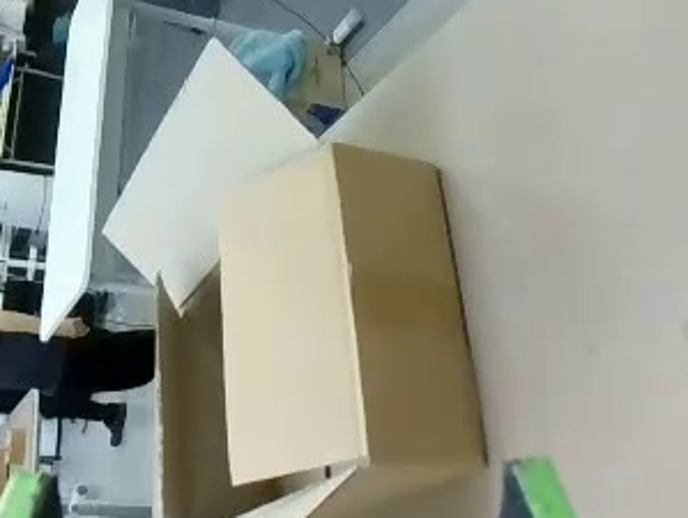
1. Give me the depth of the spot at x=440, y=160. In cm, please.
around 67.2cm
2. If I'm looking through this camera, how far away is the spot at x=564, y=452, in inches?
around 20.1in
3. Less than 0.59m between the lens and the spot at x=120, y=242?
no
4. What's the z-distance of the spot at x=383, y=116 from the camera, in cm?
around 76.0cm
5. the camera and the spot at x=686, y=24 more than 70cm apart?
no
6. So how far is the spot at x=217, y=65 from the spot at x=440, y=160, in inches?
around 7.7in
